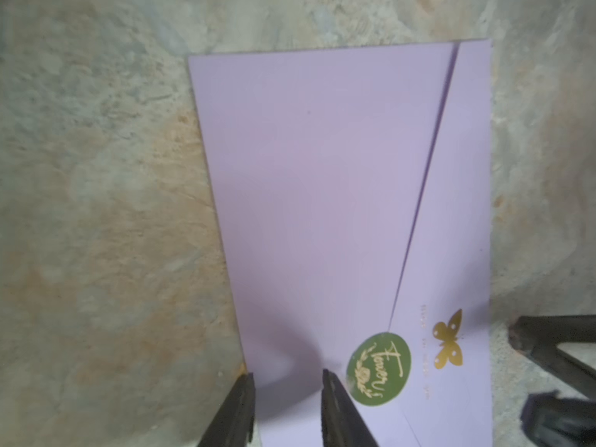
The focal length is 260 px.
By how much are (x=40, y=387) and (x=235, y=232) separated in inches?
2.84

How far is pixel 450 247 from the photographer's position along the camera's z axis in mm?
106

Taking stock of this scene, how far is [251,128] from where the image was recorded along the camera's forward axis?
80 mm

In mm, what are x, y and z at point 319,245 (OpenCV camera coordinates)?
(7, 7, 91)

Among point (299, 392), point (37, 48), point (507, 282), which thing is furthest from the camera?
point (507, 282)

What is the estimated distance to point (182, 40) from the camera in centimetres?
7.3

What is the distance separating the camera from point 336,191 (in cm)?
9.0

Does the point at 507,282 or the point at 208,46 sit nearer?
the point at 208,46

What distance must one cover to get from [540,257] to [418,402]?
8.3 centimetres

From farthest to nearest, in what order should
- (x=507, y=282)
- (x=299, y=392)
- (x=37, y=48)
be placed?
(x=507, y=282)
(x=299, y=392)
(x=37, y=48)

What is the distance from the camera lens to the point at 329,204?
0.090 m

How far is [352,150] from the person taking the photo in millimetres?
90

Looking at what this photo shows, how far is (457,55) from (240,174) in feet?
0.285

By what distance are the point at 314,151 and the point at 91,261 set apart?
7.4 centimetres

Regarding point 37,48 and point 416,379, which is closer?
point 37,48

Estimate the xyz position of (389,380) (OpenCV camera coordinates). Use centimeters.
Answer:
(3.8, 6.1, 10.7)

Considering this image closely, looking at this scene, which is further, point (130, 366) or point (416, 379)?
point (416, 379)

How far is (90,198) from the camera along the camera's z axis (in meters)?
0.071

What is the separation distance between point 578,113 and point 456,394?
0.412 feet

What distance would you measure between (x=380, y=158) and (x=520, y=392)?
135 mm

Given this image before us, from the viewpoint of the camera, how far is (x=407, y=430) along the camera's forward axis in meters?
0.113

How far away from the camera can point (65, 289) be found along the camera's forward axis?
0.072 m

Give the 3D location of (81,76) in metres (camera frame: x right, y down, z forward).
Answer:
(-0.057, -0.036, 0.068)
